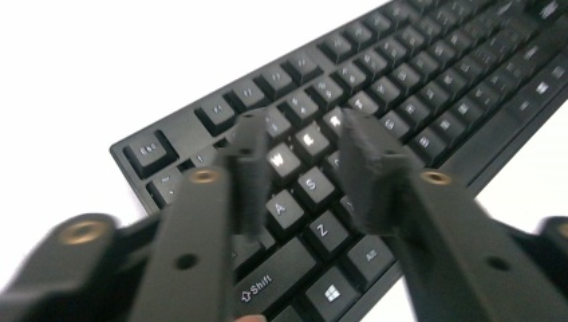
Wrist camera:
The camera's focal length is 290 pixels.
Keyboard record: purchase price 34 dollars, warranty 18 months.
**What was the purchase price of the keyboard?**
34 dollars

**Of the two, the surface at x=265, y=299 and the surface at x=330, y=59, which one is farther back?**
the surface at x=330, y=59

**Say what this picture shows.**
A dark gripper is held over a black keyboard resting on a white surface.

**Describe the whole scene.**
A black computer keyboard lies diagonally across a plain white surface. In front of it, blurry dark gripper fingers with round brass-coloured fasteners reach in from the bottom of the view.

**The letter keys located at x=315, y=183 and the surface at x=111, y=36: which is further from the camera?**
the surface at x=111, y=36

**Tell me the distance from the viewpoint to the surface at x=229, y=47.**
19.2 cm

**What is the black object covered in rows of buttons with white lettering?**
A computer keyboard

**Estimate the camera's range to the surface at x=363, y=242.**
12.7 cm

